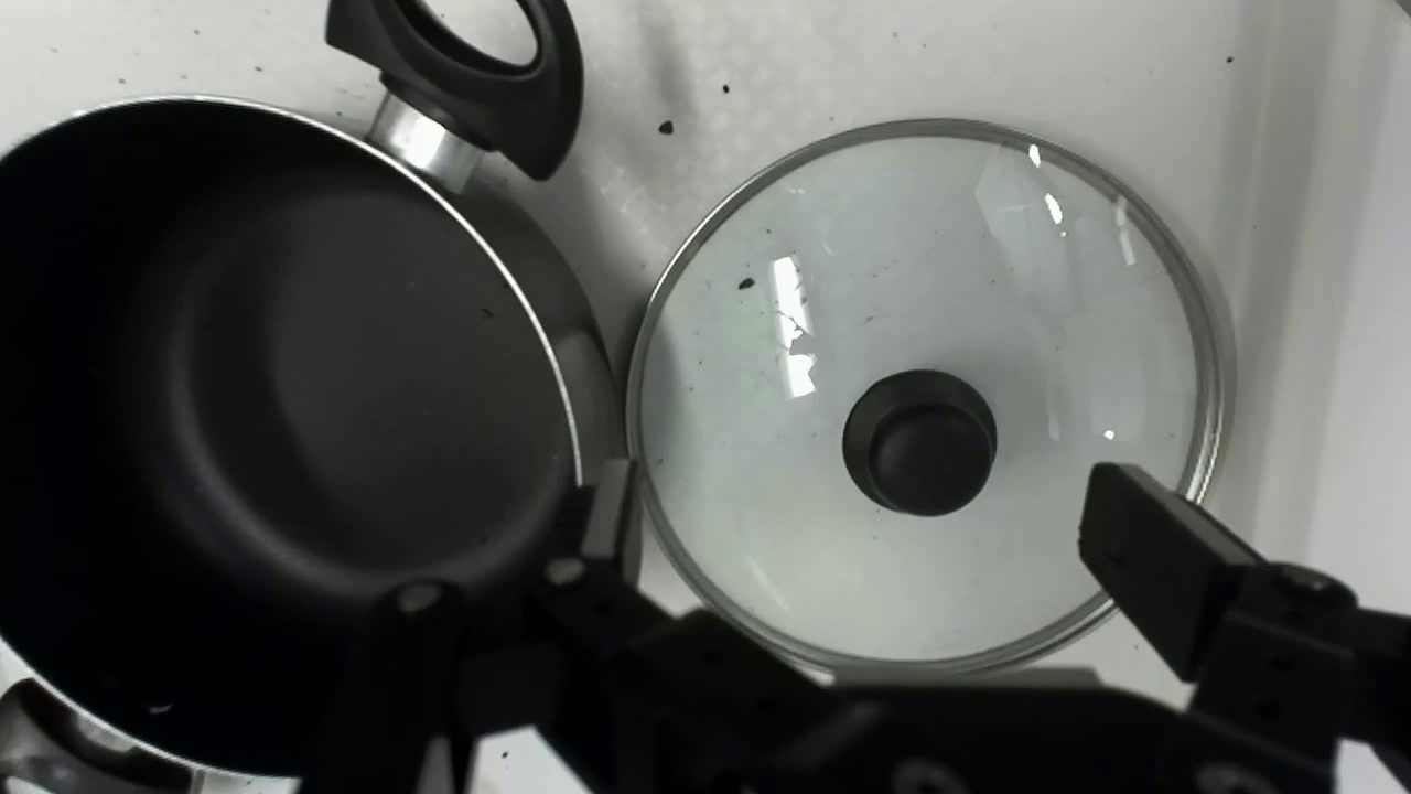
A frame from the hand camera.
Compared with the left side of the image, does the right side show more or less of the lid?
more

Which image half, right or left, should the arm drop a lid in so it shares a side with the lid?
right

